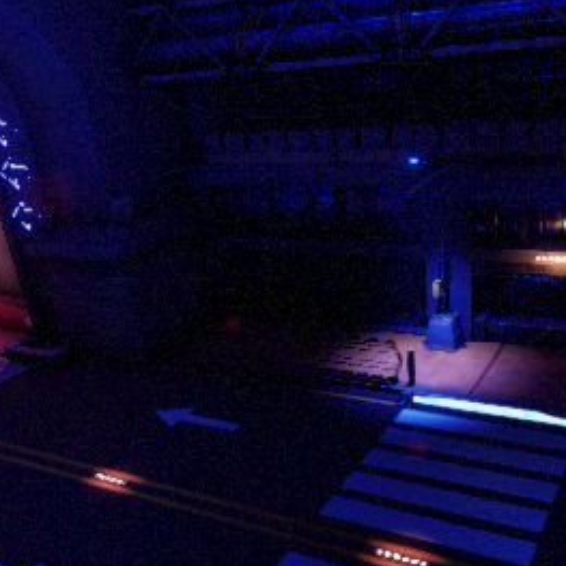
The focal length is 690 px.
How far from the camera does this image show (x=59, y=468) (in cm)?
1787

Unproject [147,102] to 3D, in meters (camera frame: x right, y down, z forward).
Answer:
(-4.44, -5.81, 24.25)

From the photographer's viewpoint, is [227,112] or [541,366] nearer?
[541,366]

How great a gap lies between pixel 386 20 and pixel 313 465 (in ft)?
38.2

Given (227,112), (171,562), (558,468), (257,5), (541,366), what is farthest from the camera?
(227,112)

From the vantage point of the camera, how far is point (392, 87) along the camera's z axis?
22.1 meters

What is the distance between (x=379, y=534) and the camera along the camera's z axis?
13697 mm

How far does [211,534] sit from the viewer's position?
567 inches

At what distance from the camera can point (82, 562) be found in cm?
1405

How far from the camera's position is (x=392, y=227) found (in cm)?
2259

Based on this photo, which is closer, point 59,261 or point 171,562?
point 171,562

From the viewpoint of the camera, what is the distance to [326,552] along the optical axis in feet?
44.0

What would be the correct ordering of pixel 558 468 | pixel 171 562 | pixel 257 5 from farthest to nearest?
pixel 257 5
pixel 558 468
pixel 171 562

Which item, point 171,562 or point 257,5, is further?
point 257,5

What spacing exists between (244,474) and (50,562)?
478 cm

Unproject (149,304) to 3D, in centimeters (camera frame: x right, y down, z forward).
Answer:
(-453, 90, 2404)

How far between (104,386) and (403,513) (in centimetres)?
1181

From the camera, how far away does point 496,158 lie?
19.8m

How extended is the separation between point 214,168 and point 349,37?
727 cm

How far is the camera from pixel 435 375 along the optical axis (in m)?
19.9

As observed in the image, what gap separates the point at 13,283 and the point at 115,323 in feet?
21.1

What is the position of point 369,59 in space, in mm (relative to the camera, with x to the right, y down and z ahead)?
(2377, -5850, 19464)

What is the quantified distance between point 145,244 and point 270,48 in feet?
23.9
